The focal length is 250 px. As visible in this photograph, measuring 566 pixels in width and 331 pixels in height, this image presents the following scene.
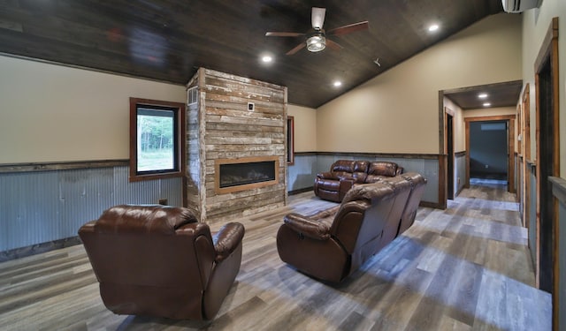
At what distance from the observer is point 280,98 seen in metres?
5.36

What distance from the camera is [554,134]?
1.71m

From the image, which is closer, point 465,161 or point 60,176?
point 60,176

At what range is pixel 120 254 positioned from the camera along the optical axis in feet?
5.36

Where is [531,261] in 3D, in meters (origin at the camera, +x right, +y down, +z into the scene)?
(2.79, 1.08, 2.82)

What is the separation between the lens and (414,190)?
2932 mm

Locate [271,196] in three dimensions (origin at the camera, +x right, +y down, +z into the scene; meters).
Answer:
(-0.23, 0.65, 5.31)

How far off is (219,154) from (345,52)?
3.01 meters

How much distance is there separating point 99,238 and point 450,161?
6773mm

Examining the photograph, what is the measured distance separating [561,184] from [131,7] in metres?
3.91

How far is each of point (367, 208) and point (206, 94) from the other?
3217mm

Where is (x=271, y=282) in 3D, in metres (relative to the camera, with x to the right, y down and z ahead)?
(-0.12, 1.15, 2.48)

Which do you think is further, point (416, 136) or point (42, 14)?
point (416, 136)

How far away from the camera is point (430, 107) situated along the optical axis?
17.4 ft

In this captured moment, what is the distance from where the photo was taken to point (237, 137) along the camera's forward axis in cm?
463

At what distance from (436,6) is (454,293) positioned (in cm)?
413

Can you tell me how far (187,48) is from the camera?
141 inches

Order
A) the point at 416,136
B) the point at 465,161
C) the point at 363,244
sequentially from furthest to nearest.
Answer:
the point at 465,161, the point at 416,136, the point at 363,244

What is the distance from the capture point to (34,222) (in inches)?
123

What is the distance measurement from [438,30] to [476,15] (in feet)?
2.08

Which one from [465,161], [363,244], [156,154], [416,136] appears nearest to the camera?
[363,244]

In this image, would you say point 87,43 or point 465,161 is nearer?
point 87,43

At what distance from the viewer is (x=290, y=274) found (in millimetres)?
2627
